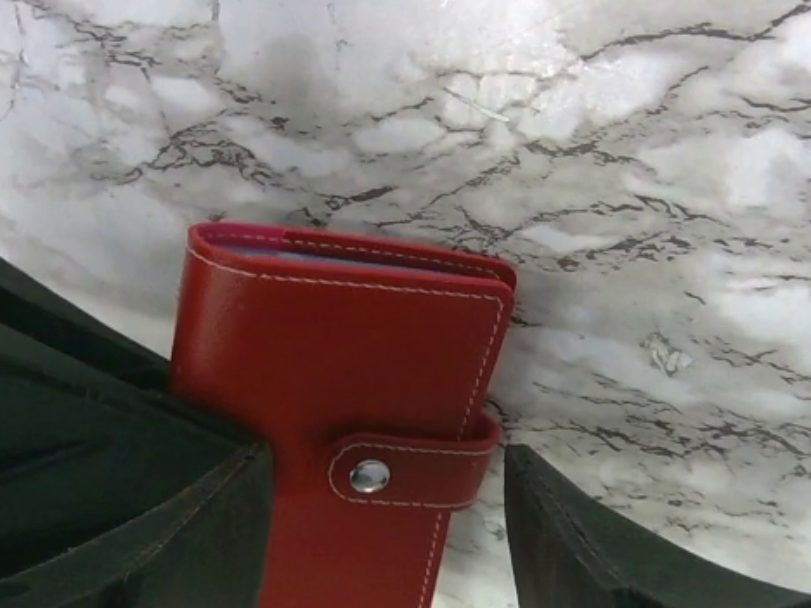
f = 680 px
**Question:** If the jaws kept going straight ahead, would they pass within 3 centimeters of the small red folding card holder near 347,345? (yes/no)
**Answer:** Yes

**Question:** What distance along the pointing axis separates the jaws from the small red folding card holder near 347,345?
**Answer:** 18 millimeters

